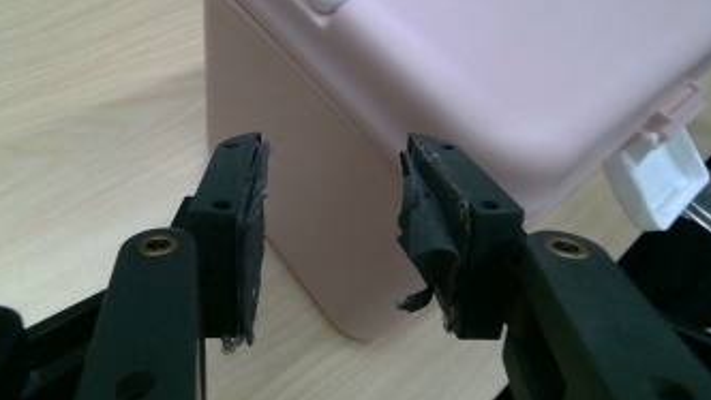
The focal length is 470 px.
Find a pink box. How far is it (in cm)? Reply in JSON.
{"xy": [534, 33], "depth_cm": 13.5}
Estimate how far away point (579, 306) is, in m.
0.06
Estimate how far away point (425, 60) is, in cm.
12.1
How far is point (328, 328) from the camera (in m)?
0.22
